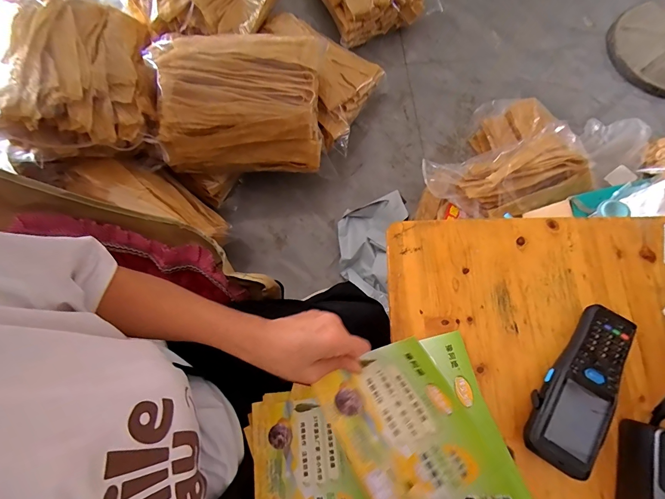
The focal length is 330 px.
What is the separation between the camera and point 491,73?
1.030 metres

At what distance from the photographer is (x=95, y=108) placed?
709 millimetres

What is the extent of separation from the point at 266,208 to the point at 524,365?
80.6 cm

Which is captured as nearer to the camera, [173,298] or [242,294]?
[173,298]

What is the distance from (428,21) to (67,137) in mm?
1074

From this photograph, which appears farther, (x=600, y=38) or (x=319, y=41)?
(x=600, y=38)

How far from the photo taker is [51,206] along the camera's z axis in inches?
18.70

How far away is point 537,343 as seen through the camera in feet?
1.301

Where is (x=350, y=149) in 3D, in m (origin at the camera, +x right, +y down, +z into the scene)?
(0.059, -0.325, 1.081)

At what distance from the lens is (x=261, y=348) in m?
0.325

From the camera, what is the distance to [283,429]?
17.62 inches

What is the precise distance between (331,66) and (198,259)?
66.0cm

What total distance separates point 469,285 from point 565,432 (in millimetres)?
204

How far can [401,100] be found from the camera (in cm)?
105.0

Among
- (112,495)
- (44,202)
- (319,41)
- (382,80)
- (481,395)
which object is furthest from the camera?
(382,80)

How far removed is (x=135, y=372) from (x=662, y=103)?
148.6 centimetres

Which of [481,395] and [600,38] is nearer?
[481,395]

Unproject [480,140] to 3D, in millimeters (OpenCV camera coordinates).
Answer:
(444, -327, 998)

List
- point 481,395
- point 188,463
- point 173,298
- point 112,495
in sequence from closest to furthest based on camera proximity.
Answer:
point 112,495 < point 188,463 < point 173,298 < point 481,395

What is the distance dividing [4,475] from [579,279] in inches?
21.03

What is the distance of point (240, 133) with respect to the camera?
2.577ft

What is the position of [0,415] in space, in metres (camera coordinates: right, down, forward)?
(-0.165, 0.082, 0.166)

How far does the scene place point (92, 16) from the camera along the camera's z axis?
796 millimetres
